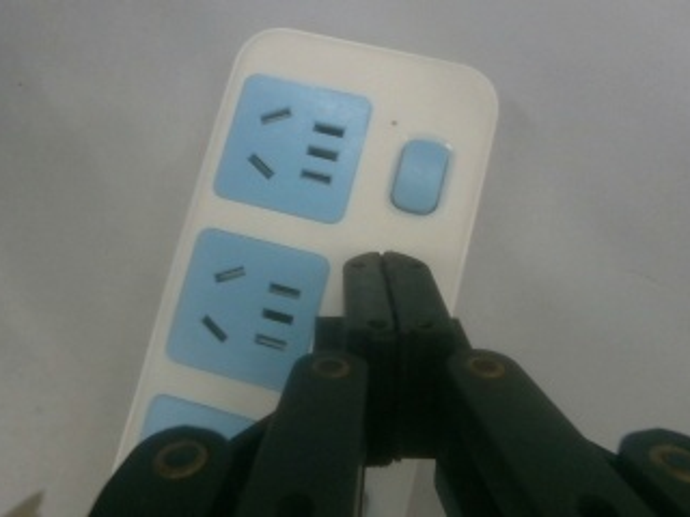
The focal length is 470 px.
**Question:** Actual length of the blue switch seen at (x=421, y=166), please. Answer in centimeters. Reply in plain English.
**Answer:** The longest visible dimension of the blue switch seen at (x=421, y=166) is 1.8 centimetres.

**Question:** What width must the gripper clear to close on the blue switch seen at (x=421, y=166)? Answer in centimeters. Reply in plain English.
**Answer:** In reality, the blue switch seen at (x=421, y=166) is 1.1 centimetres wide.

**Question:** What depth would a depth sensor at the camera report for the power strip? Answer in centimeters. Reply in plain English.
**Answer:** The distance between the lens and the power strip is 11.4 centimetres.

